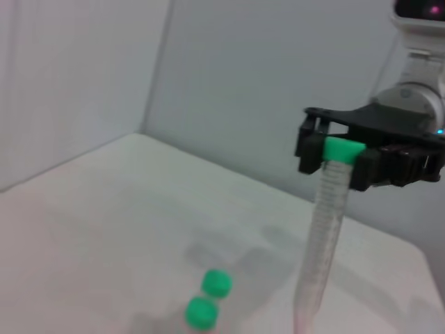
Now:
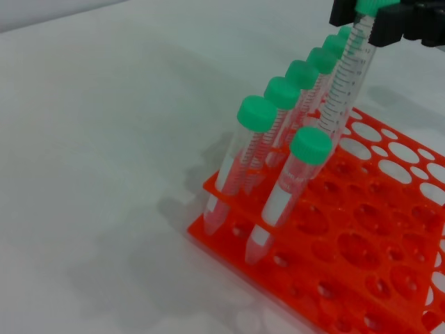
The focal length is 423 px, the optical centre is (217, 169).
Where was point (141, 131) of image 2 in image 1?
out of view
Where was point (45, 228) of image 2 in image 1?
out of view
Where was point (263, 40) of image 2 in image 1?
[128, 238]
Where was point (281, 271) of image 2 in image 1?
out of view
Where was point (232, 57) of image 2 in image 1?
[88, 279]
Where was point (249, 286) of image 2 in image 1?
out of view
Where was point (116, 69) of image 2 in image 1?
out of view
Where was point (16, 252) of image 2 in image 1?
out of view
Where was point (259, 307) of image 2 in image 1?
out of view
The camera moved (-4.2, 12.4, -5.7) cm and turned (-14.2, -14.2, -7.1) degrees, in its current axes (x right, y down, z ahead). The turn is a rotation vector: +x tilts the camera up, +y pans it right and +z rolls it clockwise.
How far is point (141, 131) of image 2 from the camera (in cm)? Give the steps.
Match in image 1: out of view, so can't triangulate
Depth ≈ 35.8 cm
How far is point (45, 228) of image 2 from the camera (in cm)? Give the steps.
Match in image 1: out of view, so can't triangulate
Depth ≈ 26.4 cm
